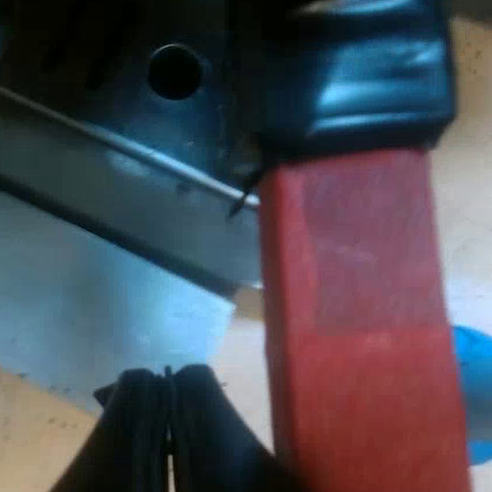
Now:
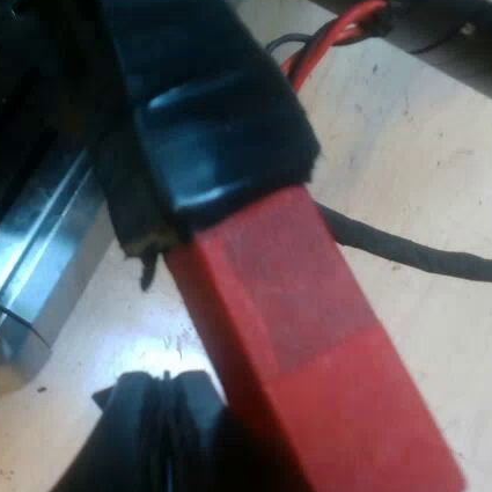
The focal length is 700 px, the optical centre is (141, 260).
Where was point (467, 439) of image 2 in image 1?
out of view
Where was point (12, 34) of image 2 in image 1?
out of view
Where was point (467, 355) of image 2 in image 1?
out of view
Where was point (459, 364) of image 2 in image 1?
out of view
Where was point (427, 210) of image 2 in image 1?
out of view
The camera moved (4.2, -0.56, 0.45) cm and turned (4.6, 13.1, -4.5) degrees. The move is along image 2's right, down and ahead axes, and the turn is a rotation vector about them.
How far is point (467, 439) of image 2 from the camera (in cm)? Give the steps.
Same point in image 1: out of view, so can't triangulate
Estimated depth ≈ 30.3 cm
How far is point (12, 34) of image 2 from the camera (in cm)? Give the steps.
Same point in image 1: out of view, so can't triangulate
Estimated depth ≈ 24.6 cm
